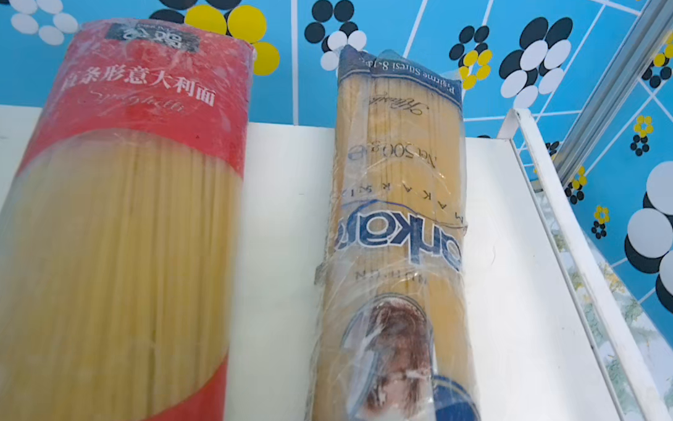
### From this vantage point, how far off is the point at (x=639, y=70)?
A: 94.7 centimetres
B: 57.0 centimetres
B

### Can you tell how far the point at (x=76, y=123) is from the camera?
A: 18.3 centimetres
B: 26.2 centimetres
A

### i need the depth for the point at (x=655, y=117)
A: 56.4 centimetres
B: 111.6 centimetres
A

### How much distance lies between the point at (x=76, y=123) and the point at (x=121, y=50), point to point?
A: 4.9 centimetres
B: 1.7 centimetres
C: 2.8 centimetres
A

